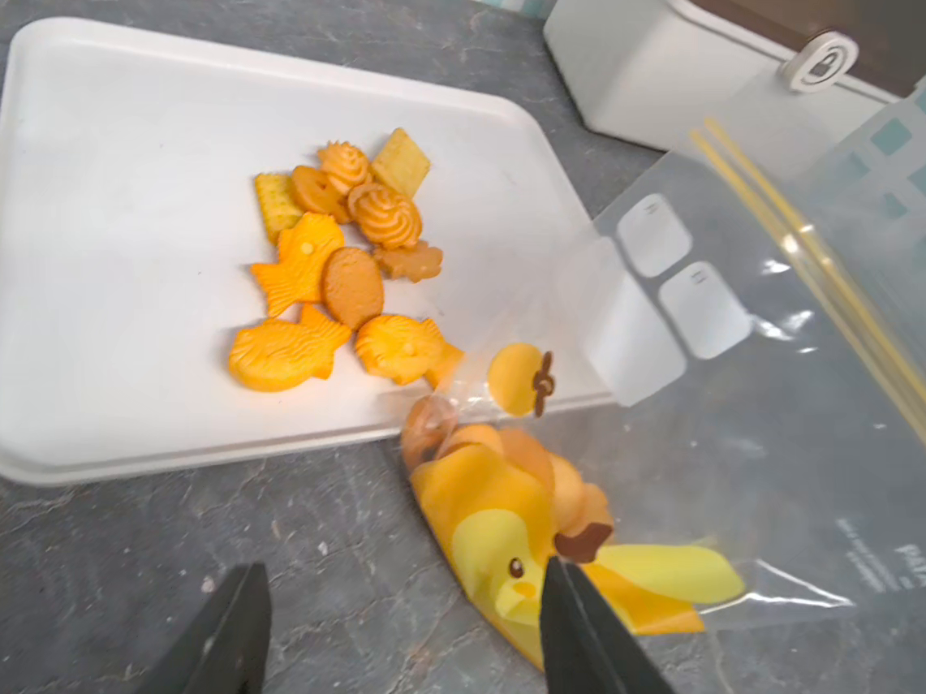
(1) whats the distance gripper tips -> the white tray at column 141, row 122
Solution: roughly 31 centimeters
